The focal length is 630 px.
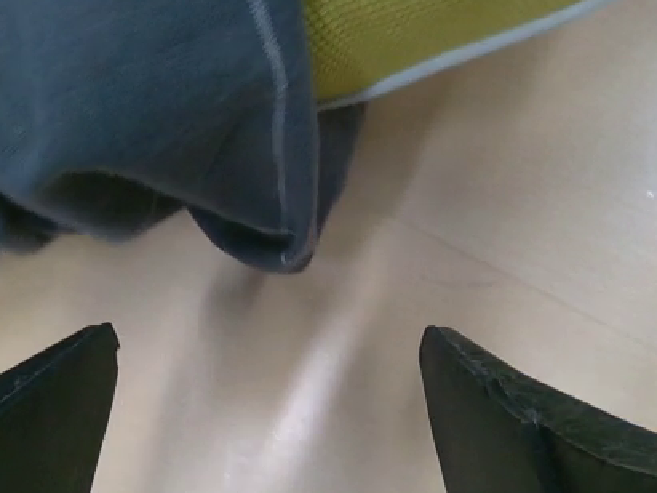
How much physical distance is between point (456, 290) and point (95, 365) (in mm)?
109

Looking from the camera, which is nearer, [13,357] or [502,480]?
[502,480]

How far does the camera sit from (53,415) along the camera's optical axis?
0.11m

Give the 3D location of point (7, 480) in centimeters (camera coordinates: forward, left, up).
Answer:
(8.9, 4.8, -3.5)

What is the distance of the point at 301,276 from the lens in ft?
0.66

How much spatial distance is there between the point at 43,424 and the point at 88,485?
31 mm

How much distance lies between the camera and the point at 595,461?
0.230ft

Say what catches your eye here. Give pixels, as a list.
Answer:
- pillowcase hem (280, 236)

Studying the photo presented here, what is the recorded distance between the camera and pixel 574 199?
188 mm

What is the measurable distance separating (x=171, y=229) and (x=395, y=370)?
0.09 m

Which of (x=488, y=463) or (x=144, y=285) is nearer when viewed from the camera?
(x=488, y=463)

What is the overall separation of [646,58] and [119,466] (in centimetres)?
20.9

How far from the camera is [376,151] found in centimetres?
19.7

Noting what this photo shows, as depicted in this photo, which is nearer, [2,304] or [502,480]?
[502,480]

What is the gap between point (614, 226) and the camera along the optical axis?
186 mm

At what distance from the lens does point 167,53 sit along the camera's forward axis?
0.305 ft

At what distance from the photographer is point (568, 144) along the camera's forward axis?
0.618ft

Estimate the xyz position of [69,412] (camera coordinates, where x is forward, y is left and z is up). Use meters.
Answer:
(0.114, 0.049, -0.031)
